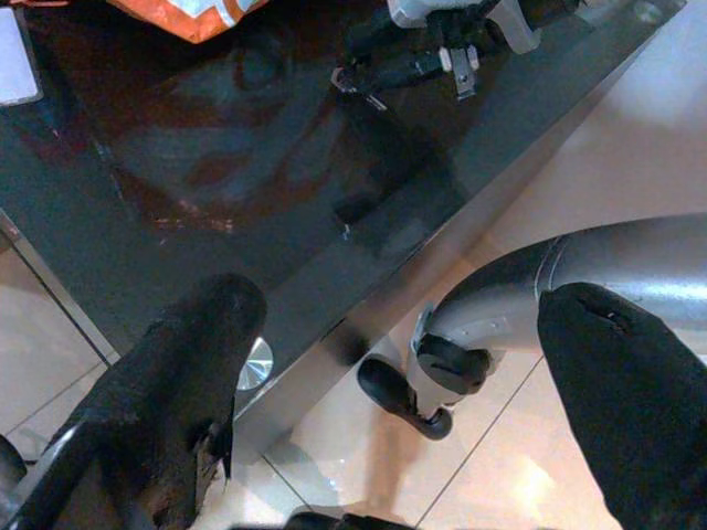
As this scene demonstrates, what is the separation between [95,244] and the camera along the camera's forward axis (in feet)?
0.756

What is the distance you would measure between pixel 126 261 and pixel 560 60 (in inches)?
13.26

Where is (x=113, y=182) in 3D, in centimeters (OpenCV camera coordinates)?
(-13.3, -4.7, 24.4)

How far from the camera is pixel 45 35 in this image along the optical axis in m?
0.272

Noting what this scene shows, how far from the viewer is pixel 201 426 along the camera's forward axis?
0.232 ft

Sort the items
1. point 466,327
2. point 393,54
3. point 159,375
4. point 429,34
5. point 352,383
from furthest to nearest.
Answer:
point 352,383, point 466,327, point 393,54, point 429,34, point 159,375

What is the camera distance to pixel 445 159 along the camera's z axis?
0.286m

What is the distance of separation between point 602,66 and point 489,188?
157 mm

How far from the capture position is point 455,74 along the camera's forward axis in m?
0.217

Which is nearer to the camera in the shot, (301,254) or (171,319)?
(171,319)

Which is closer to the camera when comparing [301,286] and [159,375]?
[159,375]

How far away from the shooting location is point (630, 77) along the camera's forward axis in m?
0.530

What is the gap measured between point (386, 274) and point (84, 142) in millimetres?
185

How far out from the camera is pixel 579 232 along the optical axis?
37.1 centimetres

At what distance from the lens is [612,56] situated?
35.9cm

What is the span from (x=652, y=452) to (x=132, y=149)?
0.890 ft

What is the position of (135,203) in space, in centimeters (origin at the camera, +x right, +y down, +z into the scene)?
(-12.0, -3.5, 24.2)
